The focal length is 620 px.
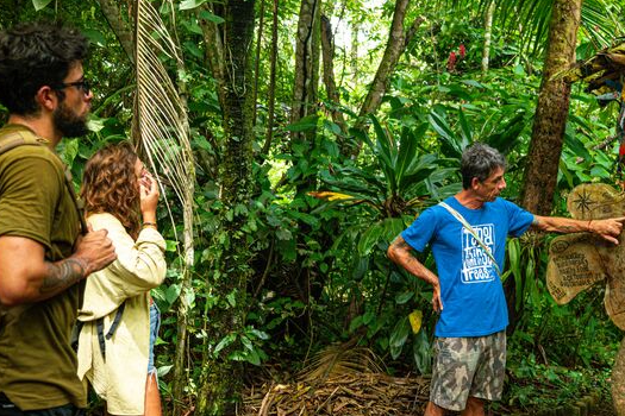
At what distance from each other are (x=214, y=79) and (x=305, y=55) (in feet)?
4.61

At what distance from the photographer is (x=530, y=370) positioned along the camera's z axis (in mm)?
4350

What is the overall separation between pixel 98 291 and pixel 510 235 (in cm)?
201

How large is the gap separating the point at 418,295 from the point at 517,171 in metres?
1.20

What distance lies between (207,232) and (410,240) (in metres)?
1.17

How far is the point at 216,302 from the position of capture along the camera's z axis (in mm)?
3454

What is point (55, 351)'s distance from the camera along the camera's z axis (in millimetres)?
1764

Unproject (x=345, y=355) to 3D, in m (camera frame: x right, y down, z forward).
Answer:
(0.25, 1.05, 4.42)

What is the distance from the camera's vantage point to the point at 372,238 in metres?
3.89

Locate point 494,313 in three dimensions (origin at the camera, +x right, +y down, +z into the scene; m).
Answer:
(0.90, 0.52, 2.94)

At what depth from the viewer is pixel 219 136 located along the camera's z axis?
12.1 ft

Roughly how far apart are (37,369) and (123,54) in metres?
2.49

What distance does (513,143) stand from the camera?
4.08 meters

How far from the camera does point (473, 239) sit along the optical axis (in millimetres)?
2921

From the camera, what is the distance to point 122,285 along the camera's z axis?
7.38 feet

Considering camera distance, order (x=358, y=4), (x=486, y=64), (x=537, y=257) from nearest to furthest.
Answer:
(x=537, y=257)
(x=486, y=64)
(x=358, y=4)

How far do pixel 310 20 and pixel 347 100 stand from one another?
8.20ft

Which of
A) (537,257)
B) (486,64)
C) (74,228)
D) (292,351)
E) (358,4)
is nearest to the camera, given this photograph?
(74,228)

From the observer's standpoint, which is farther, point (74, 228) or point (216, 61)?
point (216, 61)

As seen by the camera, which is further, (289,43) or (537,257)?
(289,43)

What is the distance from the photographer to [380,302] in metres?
4.37

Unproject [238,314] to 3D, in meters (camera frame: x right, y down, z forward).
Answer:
(-0.41, 0.61, 3.68)

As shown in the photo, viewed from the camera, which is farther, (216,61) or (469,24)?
(469,24)
